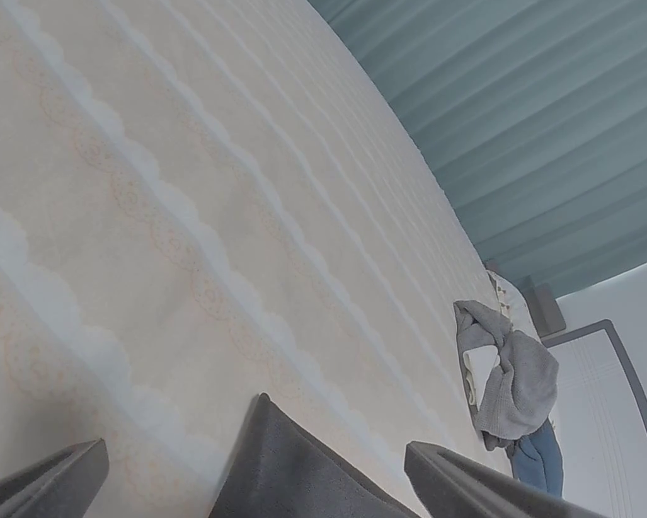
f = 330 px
Ranking pixel 21,45 and pixel 432,266 by depth, the farther comes out as pixel 432,266.
Ranking pixel 275,140 and pixel 503,415 by depth, the farther comes out as pixel 503,415.
Ranking pixel 345,276 and pixel 24,41 by depth, the farther comes out as pixel 345,276.
